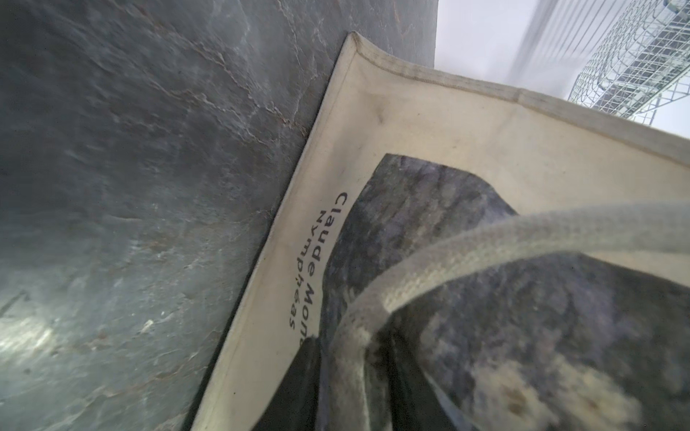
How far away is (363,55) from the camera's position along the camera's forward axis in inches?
8.02

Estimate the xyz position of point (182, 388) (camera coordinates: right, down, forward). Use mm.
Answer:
(-99, 99, 153)

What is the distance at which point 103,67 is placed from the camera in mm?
82

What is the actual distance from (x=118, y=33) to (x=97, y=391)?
13.5cm

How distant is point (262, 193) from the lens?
0.545 ft

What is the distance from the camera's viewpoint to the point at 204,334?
0.156 m

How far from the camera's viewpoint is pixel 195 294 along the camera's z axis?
14.1cm

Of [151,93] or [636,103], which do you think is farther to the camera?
[636,103]

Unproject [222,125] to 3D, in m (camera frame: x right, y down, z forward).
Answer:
(-0.062, -0.043, 0.126)

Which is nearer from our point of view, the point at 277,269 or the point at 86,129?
the point at 86,129

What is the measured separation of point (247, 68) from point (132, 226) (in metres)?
0.089

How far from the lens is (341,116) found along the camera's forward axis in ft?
0.643

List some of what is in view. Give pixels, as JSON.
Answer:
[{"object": "printed panel", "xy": [524, 318]}]

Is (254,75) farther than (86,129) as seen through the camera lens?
Yes

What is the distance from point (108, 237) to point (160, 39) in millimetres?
74

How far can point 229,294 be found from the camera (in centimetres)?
16.6

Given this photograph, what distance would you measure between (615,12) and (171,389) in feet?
2.303

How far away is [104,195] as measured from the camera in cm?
9.2
